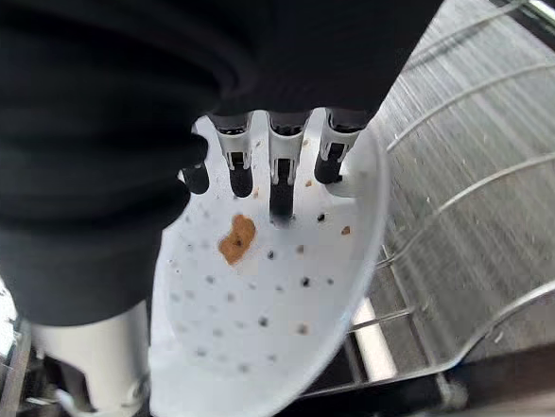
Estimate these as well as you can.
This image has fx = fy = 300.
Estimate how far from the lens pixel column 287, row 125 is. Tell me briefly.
It's about 12.7 cm away.
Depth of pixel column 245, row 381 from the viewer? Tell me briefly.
14.5 cm from the camera.
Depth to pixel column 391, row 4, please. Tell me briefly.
Pixel column 391, row 4 sits about 7.0 cm away.
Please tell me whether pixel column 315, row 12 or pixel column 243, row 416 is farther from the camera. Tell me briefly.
Looks like pixel column 243, row 416.
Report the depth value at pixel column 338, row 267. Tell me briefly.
That's 15.4 cm.
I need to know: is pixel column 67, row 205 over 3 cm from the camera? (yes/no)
yes
